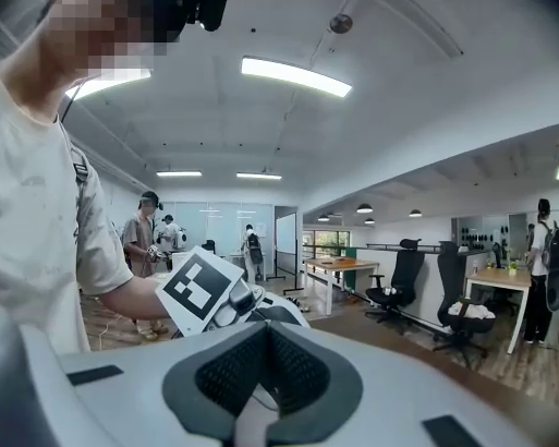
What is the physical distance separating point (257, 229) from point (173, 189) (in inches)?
122.99

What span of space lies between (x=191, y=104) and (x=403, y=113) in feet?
11.994

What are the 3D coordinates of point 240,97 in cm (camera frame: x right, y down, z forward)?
(-67.5, -229.8, 258.1)

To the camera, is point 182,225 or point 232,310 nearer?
point 232,310

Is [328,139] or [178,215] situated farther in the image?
[178,215]

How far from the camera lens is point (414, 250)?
1815 mm

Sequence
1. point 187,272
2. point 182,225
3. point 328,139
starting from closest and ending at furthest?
point 187,272 < point 328,139 < point 182,225

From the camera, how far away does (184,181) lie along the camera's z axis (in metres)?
4.938

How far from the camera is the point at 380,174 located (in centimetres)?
262.8

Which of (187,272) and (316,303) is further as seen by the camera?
(316,303)

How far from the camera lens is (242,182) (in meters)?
5.398

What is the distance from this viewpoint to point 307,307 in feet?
8.257

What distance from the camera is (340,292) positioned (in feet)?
10.900

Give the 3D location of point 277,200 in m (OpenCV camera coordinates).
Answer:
(-0.073, -0.807, 5.621)

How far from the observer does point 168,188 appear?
15.681ft

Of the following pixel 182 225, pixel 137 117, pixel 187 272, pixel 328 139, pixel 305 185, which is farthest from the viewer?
pixel 305 185

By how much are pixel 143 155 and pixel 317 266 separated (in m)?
5.546

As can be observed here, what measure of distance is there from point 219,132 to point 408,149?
12.413 ft

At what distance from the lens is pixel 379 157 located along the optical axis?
2630 millimetres

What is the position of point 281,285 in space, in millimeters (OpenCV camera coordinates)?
(65, 1590, 4051)

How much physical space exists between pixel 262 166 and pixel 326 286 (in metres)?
4.174

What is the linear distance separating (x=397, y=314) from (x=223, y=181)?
18.366 feet

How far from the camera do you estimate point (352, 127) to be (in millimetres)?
3254
